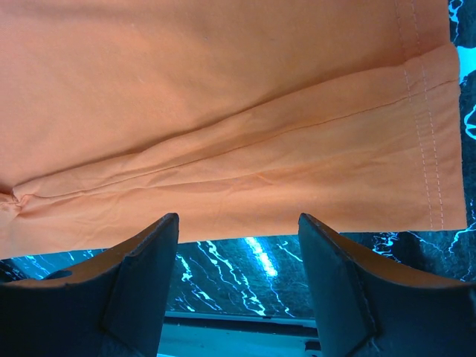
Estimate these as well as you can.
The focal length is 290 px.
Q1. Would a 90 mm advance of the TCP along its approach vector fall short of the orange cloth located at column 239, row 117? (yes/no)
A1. No

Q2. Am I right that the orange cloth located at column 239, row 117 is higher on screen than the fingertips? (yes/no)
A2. Yes

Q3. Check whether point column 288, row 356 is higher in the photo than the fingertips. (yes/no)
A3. No

